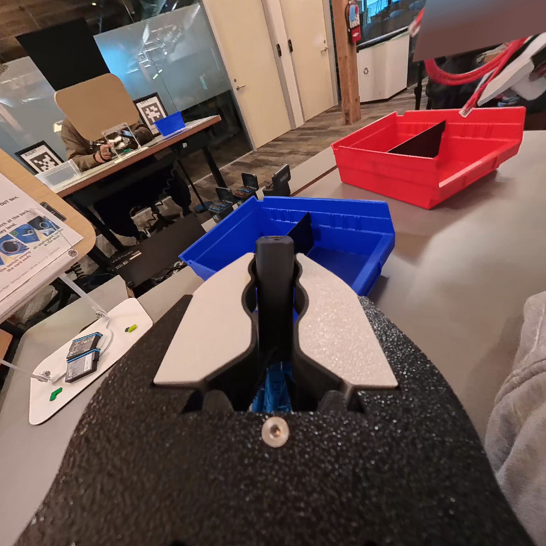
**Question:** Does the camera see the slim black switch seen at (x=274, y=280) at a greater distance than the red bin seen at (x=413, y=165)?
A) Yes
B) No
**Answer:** B

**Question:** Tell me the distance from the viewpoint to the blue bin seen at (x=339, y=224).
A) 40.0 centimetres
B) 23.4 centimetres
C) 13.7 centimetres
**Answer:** A

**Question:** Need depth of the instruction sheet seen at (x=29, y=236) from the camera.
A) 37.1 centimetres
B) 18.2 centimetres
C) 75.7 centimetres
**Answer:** A

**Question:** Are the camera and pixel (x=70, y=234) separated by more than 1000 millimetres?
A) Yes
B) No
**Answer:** B

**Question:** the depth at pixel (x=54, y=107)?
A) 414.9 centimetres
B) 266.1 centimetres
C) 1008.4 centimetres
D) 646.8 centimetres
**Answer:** B

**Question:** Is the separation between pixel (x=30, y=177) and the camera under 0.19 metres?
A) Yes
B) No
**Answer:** B

